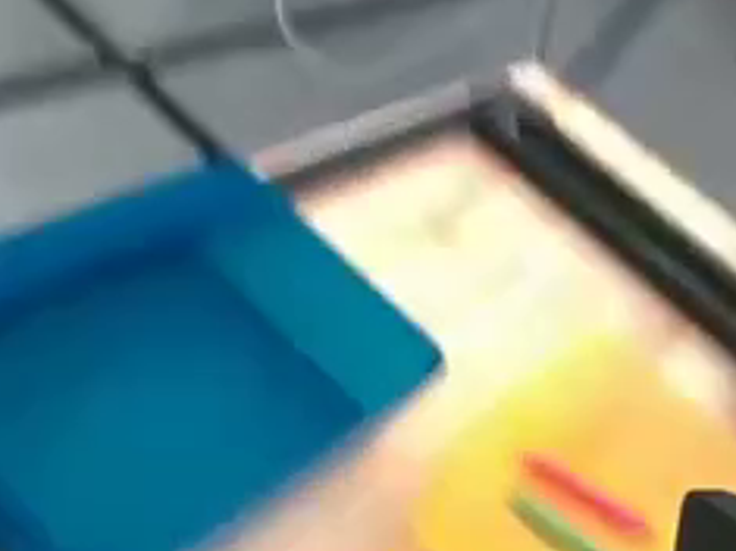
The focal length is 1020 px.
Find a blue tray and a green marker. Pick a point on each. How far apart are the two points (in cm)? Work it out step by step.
Blue tray: pixel (129, 361), depth ≈ 56.7 cm
Green marker: pixel (552, 530), depth ≈ 59.1 cm
Difference in the image plane ≈ 26.2 cm
Depth difference = 59.1 − 56.7 = 2.4 cm
Straight-line distance = √(difference in the image plane² + depth difference²) = √(26.2² + 2.4²) = 26.3 cm
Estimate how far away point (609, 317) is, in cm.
75.8
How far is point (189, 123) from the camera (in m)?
2.287
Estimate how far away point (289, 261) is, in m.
0.608
